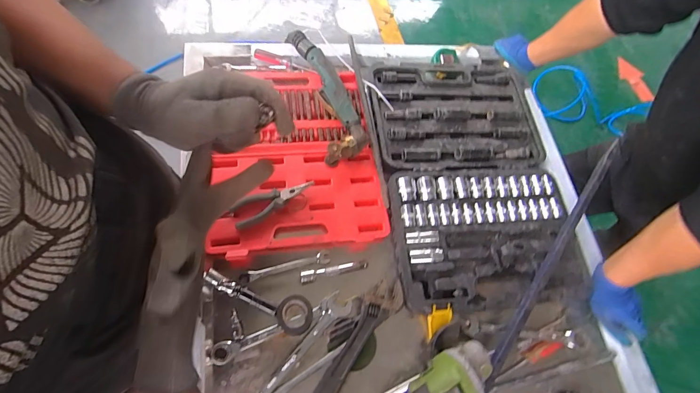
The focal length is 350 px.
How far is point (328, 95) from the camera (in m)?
0.693
